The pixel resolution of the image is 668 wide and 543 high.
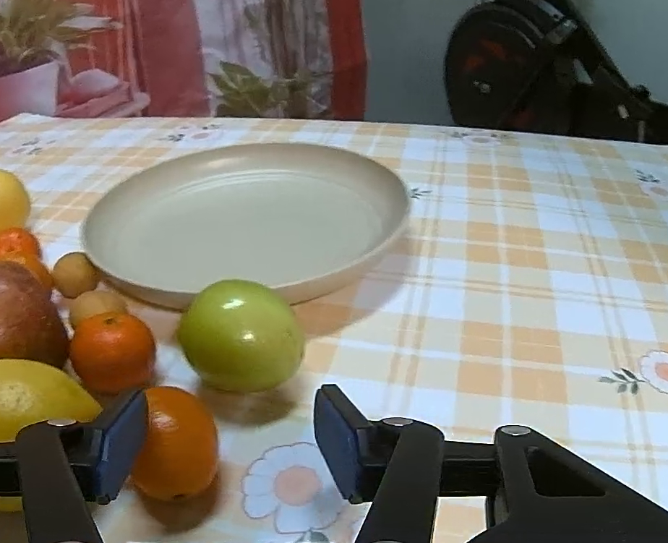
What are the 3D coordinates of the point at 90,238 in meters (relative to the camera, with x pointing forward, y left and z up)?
(0.291, 0.141, 0.020)

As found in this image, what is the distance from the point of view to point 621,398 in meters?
0.208

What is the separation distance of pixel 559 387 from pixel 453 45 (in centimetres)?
143.3

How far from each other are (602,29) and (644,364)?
140.0cm

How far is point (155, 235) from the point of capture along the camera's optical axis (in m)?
0.328

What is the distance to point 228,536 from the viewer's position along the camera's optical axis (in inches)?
6.40

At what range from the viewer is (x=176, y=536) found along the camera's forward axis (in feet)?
0.526

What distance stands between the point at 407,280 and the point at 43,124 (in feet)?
1.771

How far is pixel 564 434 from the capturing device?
7.68 inches

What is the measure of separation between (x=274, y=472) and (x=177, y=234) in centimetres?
18.8

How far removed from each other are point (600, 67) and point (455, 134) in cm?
63.3

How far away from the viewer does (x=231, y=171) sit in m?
0.388

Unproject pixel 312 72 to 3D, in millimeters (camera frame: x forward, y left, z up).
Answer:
(1032, 33, 397)

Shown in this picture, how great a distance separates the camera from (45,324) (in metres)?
0.193

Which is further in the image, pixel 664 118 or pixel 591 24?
pixel 591 24

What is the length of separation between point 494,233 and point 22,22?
0.713 metres

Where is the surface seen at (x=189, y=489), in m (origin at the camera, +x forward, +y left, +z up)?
(0.164, 0.046, -0.072)

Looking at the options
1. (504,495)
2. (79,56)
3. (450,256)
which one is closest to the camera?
(504,495)

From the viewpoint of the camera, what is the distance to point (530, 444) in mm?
89

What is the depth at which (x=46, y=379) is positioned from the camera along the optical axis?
16.0 centimetres

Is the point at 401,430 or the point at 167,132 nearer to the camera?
the point at 401,430

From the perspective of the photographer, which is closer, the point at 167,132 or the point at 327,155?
the point at 327,155

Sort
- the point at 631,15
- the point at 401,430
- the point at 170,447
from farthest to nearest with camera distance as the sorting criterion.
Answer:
the point at 631,15 → the point at 170,447 → the point at 401,430
